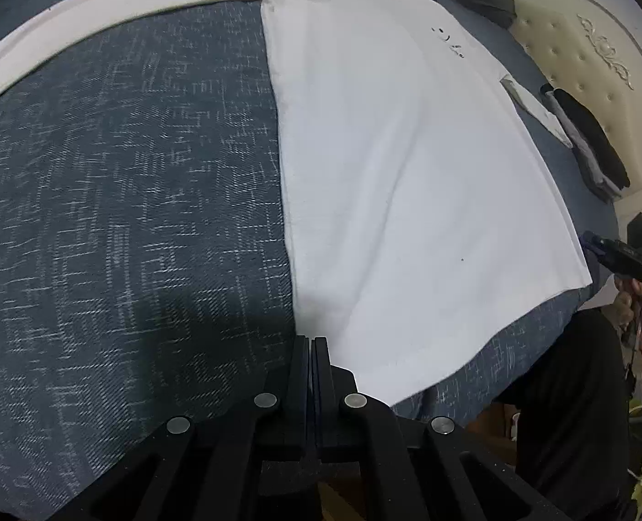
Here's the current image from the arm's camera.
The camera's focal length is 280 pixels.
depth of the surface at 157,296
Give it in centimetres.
10.3 centimetres, roughly.

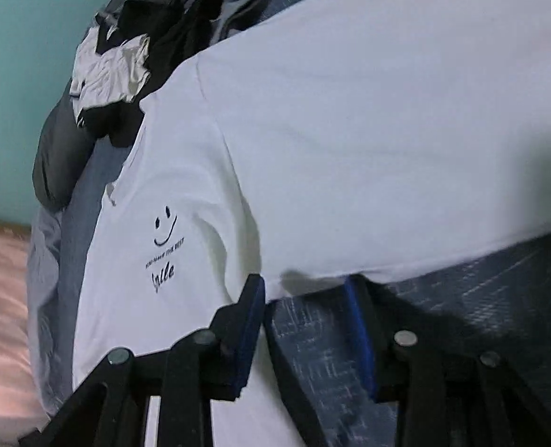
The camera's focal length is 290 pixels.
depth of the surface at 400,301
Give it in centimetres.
10.4 centimetres, roughly.

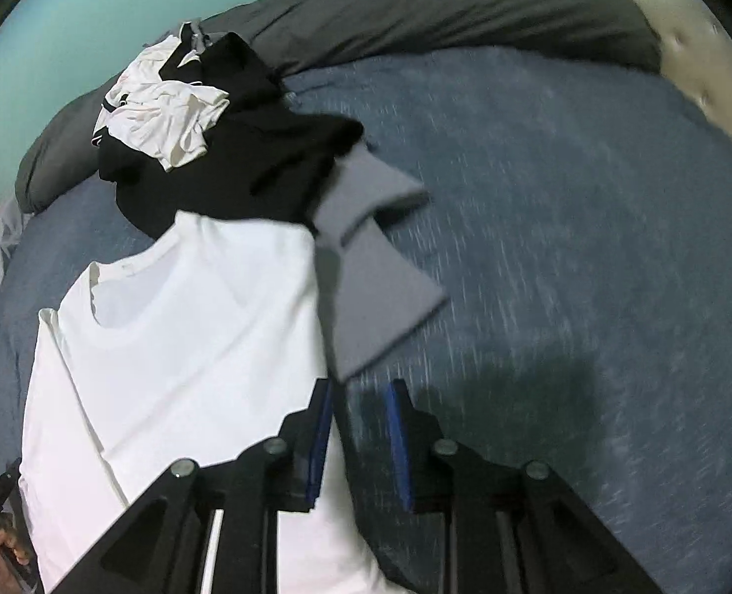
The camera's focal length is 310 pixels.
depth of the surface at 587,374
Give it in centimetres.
12.2 centimetres, roughly.

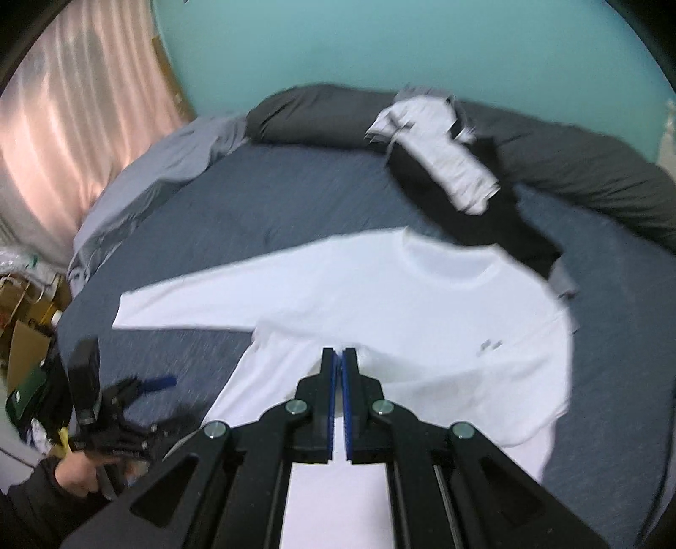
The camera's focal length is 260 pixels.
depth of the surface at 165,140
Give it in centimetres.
104.3 centimetres, roughly.

